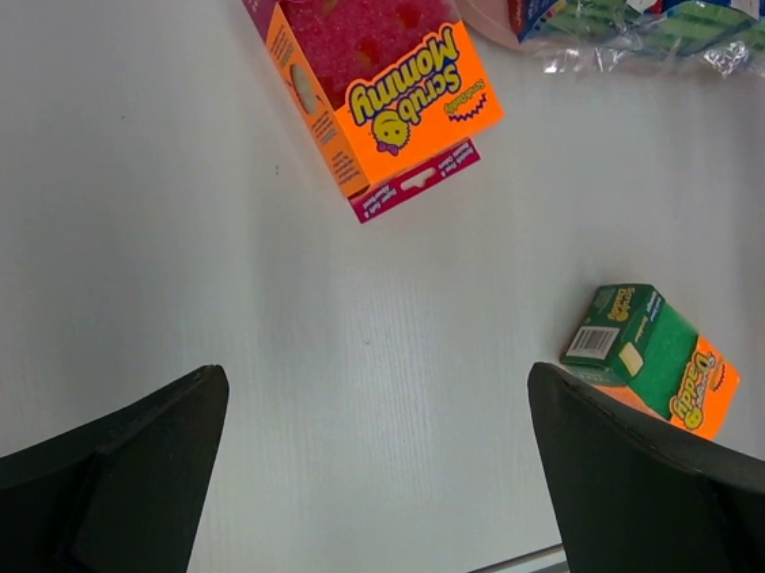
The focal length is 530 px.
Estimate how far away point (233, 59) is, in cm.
30.2
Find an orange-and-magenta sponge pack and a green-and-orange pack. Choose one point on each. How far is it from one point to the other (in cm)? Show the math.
Orange-and-magenta sponge pack: at (379, 65), depth ≈ 29.3 cm
Green-and-orange pack: at (632, 346), depth ≈ 35.2 cm
Difference across the image ≈ 23.3 cm
Depth difference = 35.2 − 29.3 = 5.9 cm
Distance = √(difference across the image² + depth difference²) = √(23.3² + 5.9²) = 24.0 cm
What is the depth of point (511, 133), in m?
0.374
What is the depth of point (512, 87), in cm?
37.4
